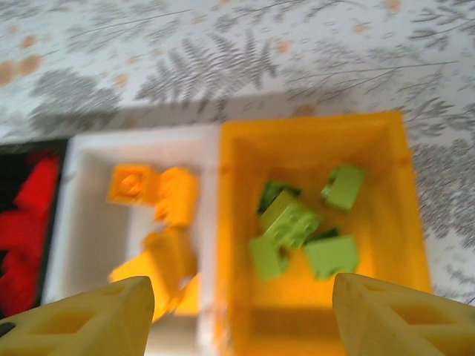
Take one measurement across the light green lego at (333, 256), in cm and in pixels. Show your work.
Actual size: about 3.2 cm
Opposite edges: (308, 262), (357, 251)
Size in pixels = sqrt((357 - 308)^2 + (262 - 251)^2) = 50 px
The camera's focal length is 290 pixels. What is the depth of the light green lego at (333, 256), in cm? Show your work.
Distance = focal length * actual size / size in pixels = 290 * 3.2 / 50 = 18.6 cm
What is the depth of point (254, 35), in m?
0.311
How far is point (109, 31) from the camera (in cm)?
35.5
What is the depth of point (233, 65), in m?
0.307
